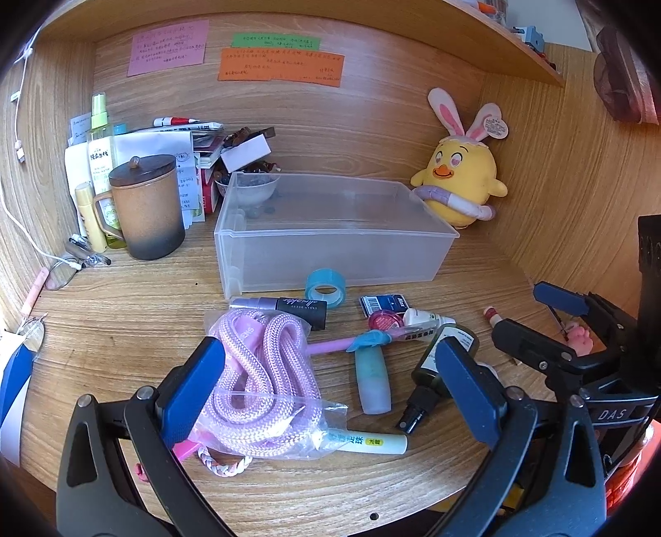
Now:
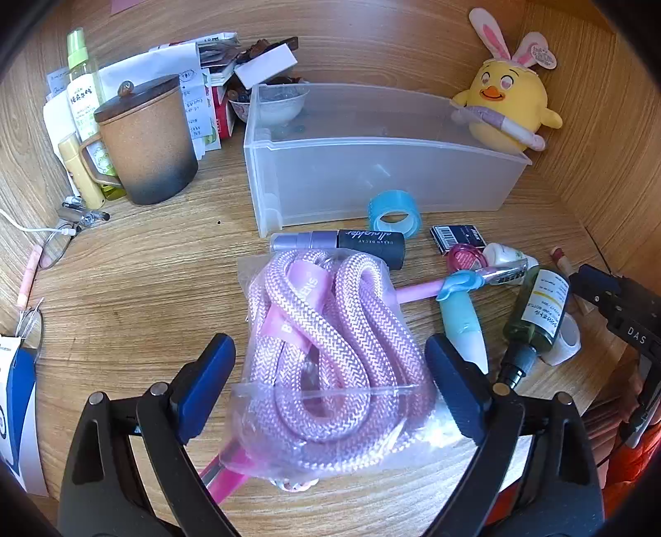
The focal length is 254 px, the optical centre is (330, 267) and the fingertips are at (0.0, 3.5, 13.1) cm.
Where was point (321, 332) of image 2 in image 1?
[249, 362]
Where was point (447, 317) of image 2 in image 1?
[358, 365]
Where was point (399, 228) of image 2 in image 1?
[330, 298]
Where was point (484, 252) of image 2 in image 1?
[404, 316]
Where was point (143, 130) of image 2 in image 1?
[146, 201]
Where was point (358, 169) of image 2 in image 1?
[303, 252]
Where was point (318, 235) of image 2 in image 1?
[264, 300]
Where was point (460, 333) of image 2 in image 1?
[366, 377]
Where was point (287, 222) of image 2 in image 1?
[246, 289]
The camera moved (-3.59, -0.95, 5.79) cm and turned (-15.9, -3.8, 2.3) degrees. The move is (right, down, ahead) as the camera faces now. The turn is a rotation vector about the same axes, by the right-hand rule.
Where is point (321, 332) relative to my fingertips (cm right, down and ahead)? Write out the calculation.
Match in image 1: (249, 362)
Lens distortion: too large to triangulate
Depth by eye ≈ 10.3 cm
Right of the camera = (x - centre x) * depth / focal length = (321 - 330) * 10.3 / 254 = -0.4 cm
Down from the camera = (y - centre y) * depth / focal length = (332 - 267) * 10.3 / 254 = 2.6 cm
From the fingertips = (right, down, depth) - fingertips = (-0.4, 2.6, 10.3) - (0.0, 3.5, 13.1) = (-0.4, -0.9, -2.8) cm
Between the fingers? maybe
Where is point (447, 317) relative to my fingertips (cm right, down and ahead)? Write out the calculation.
Match in image 1: (358, 365)
Lens distortion: too large to triangulate
Depth by eye ≈ 14.6 cm
Right of the camera ≈ 7.4 cm
Down from the camera ≈ 3.1 cm
From the fingertips = (right, down, depth) - fingertips = (7.4, 3.1, 14.6) - (0.0, 3.5, 13.1) = (7.4, -0.4, 1.5) cm
Between the fingers? no
